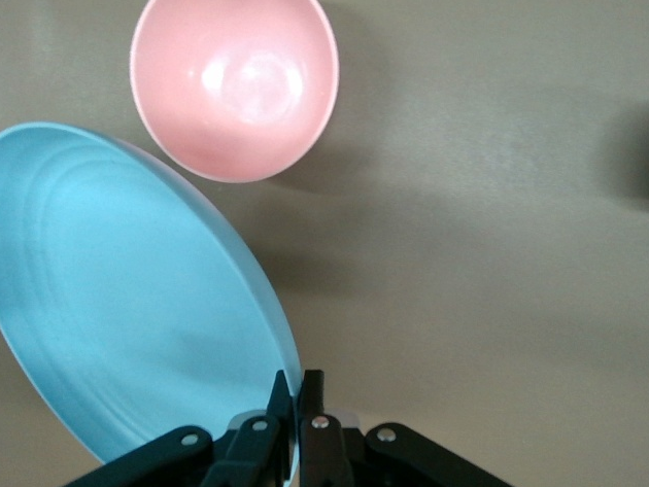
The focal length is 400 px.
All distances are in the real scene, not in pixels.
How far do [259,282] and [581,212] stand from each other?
26.0 centimetres

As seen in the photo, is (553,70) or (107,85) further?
(107,85)

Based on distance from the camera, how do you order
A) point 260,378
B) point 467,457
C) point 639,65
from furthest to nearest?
point 467,457 → point 639,65 → point 260,378

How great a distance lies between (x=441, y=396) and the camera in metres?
0.333

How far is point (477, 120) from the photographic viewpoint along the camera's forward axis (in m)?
0.285

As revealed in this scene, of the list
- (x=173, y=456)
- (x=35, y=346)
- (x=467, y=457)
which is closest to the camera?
(x=173, y=456)

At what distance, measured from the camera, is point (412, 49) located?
281 mm

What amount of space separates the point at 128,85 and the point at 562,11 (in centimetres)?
32.0

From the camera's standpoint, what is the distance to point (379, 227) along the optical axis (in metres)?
0.311

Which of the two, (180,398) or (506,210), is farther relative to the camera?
(506,210)

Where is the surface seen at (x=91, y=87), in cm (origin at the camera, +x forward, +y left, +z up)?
(31.8, 18.7, 12.5)

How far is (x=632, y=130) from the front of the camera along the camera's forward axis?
27.3 cm

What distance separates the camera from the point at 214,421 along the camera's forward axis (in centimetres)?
20.4

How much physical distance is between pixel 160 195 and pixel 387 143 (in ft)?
0.617

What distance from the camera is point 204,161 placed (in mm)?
275

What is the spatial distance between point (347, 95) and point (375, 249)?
119 mm

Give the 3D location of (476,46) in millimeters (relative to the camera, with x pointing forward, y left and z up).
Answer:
(275, -106, 137)

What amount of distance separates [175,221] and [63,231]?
0.063m

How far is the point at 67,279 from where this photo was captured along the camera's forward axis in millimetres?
195

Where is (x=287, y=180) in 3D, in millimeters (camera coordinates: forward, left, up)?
(313, 29, 49)

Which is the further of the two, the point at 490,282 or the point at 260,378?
the point at 490,282

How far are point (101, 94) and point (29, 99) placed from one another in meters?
0.065

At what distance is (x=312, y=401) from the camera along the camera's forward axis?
133 mm
